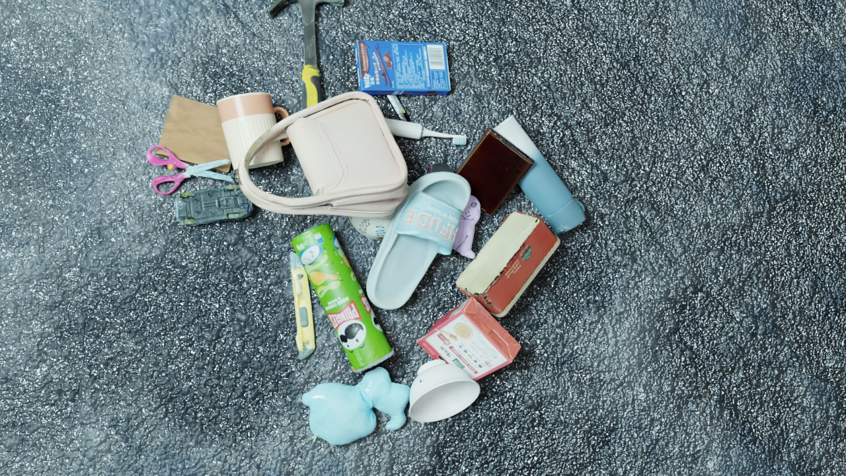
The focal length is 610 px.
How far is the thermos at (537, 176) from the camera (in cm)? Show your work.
Opposite edges: (496, 126), (575, 227)
Real size across the view ≈ 21.8 cm
Size in the image = √((575 − 496)² + (227 − 126)²) = 128 px
Distance from the camera = focal length × real size / size in the image = 610 × 21.8 / 128 = 103.9 cm
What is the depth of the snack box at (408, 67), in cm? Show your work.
Opposite edges: (357, 67), (448, 67)
Real size across the view ≈ 15.4 cm
Size in the image = 448 − 357 = 91 px
Distance from the camera = focal length × real size / size in the image = 610 × 15.4 / 91 = 103.2 cm
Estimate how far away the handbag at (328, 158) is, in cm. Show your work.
Opposite edges: (237, 170), (407, 170)
Real size across the view ≈ 25.2 cm
Size in the image = 407 − 237 = 170 px
Distance from the camera = focal length × real size / size in the image = 610 × 25.2 / 170 = 90.4 cm
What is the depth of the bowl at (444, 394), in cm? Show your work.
Opposite edges: (409, 390), (480, 390)
Real size across the view ≈ 11.2 cm
Size in the image = 480 − 409 = 71 px
Distance from the camera = focal length × real size / size in the image = 610 × 11.2 / 71 = 96.2 cm
